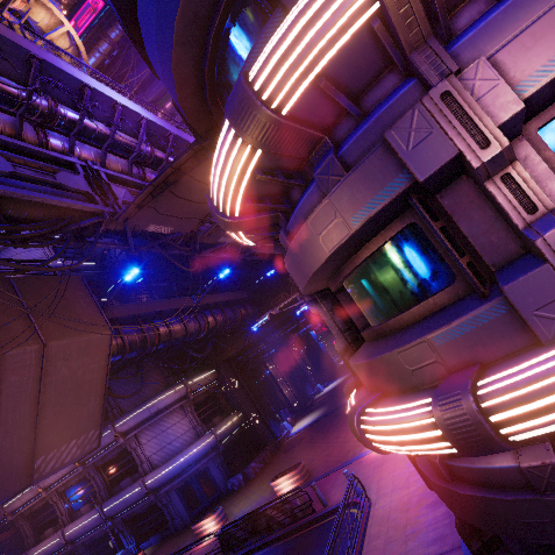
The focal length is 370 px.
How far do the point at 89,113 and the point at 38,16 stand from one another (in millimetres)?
5654

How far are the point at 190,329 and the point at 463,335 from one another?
2053 cm

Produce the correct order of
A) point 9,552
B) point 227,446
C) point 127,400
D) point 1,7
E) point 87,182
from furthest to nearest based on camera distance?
point 9,552
point 227,446
point 127,400
point 1,7
point 87,182

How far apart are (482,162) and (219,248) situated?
20.5m

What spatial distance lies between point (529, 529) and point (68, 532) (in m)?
36.3

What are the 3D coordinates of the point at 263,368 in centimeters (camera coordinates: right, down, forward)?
(-153, 1048, 4263)

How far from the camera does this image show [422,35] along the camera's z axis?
4.18 meters

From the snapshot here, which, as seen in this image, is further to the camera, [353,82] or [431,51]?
[353,82]

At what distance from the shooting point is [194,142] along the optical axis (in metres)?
11.0

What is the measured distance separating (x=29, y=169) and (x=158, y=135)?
7865 mm

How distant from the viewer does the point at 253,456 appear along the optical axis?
33419 millimetres

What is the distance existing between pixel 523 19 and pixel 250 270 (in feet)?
99.5

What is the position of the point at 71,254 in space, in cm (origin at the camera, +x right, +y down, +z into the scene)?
(-2263, -250, 4229)

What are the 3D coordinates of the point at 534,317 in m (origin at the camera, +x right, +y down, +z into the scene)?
(2.79, 0.43, 3.89)

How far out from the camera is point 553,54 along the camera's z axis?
3.99 m

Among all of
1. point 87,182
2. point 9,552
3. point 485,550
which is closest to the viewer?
point 485,550

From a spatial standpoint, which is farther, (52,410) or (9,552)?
(9,552)

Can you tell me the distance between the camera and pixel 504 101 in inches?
159

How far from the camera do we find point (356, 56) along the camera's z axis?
4461 mm

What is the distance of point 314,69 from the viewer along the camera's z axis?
14.5 ft

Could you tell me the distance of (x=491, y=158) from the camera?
13.0ft

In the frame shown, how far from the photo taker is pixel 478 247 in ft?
15.0

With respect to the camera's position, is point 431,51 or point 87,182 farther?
point 87,182
